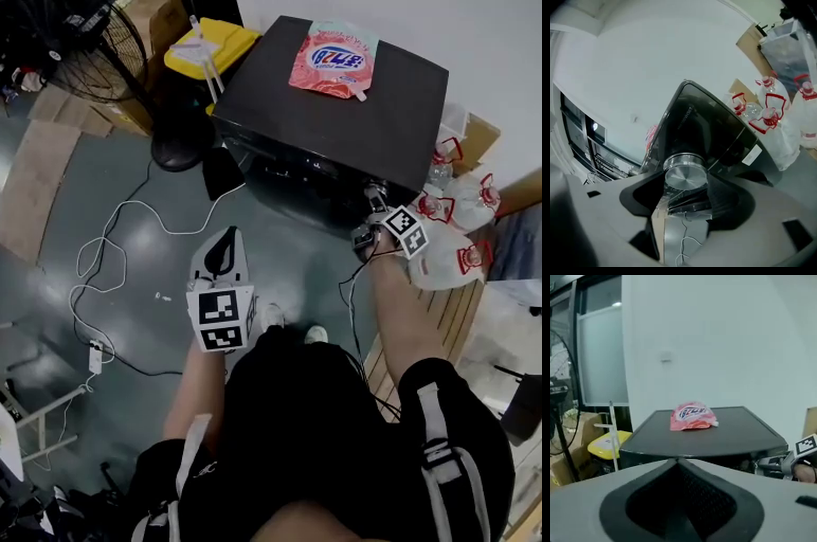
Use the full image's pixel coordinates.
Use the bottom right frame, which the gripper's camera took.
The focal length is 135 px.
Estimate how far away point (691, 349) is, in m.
1.066
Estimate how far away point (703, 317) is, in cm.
100.7
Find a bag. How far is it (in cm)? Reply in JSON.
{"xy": [691, 418], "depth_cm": 61.3}
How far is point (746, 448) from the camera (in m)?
0.381
